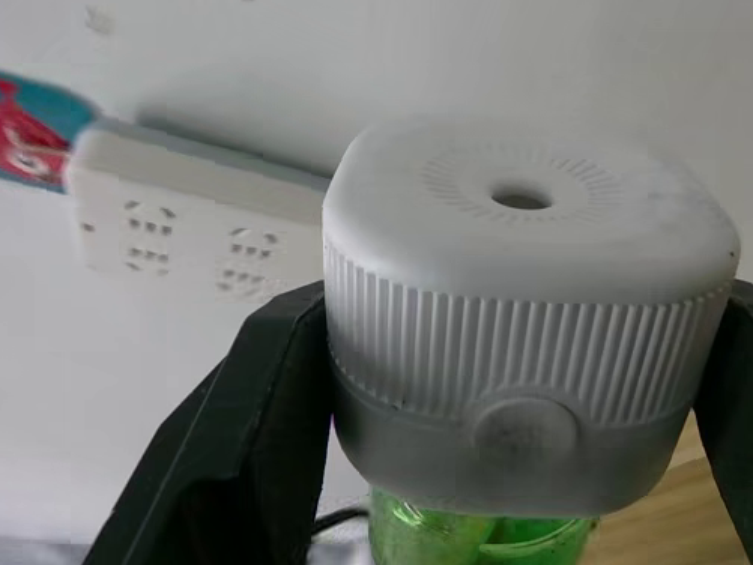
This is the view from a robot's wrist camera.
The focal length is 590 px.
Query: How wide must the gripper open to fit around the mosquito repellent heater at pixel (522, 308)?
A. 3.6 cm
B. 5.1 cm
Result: B
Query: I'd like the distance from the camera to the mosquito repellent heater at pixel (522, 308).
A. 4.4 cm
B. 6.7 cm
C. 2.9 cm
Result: B
